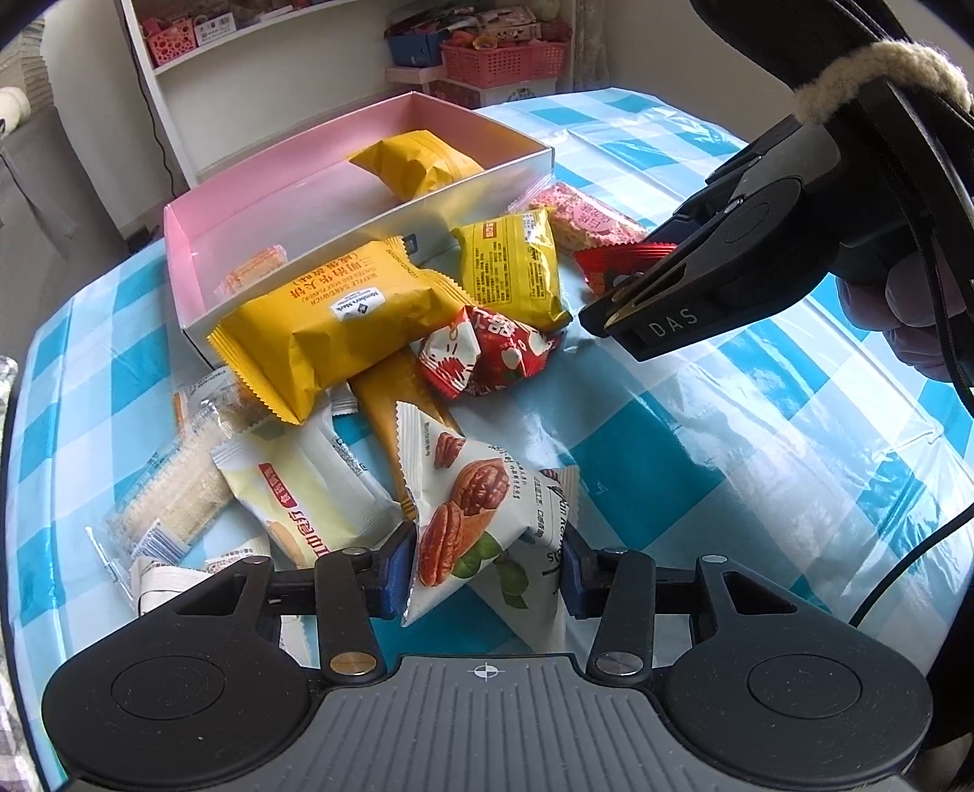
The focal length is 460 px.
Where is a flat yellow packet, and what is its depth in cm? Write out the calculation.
Pixel: (512, 268)
Edges: (462, 288), (558, 266)
Size in the image = sqrt((558 - 462)**2 + (288 - 266)**2) = 98 px
Actual size ~ 5.0 cm
Distance from the camera = focal length * actual size / size in the image = 460 * 5.0 / 98 = 23.5 cm
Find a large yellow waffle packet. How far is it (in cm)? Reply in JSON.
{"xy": [329, 320], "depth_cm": 17.3}
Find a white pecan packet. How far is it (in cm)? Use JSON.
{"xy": [473, 518], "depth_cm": 12.2}
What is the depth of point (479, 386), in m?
0.21
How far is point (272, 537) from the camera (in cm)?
16.8
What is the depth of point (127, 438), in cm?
20.7
